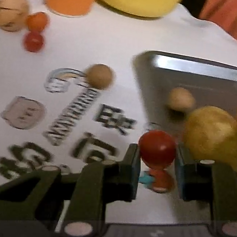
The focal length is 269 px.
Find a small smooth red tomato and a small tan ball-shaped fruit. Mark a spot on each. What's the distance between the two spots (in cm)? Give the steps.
Small smooth red tomato: pixel (157, 147), depth: about 15.0 cm
Small tan ball-shaped fruit: pixel (182, 98), depth: about 29.1 cm
Difference across the image: about 3.5 cm
Depth difference = 29.1 - 15.0 = 14.1 cm
Total distance = sqrt(difference across the image^2 + depth difference^2) = sqrt(3.5^2 + 14.1^2) = 14.5 cm
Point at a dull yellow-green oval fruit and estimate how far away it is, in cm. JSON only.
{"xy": [210, 137], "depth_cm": 21.7}
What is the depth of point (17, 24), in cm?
29.3
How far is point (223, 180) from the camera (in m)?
0.09
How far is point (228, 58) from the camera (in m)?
0.50
